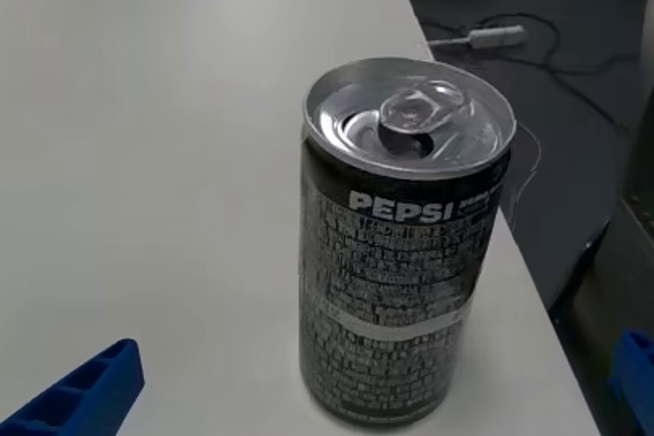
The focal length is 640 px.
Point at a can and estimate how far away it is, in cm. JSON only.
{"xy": [406, 244], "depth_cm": 14.8}
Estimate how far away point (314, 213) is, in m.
0.158
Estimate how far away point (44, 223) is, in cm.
25.6
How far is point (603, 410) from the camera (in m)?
0.419
